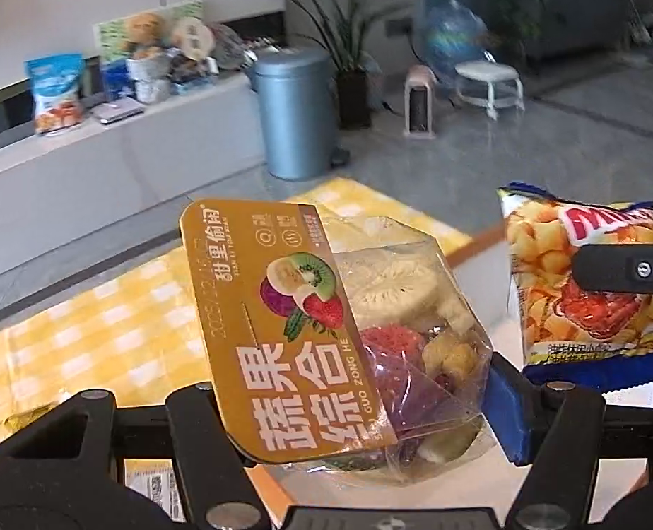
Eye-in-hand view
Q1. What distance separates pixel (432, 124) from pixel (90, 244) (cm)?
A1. Roughly 124.6 cm

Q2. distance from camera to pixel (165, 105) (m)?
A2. Roughly 1.561 m

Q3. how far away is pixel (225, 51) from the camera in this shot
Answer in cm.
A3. Roughly 172.3 cm

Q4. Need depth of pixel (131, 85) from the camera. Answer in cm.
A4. Roughly 161.0 cm

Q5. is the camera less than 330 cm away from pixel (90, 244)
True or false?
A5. True

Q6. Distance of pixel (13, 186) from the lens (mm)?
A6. Roughly 1330 mm

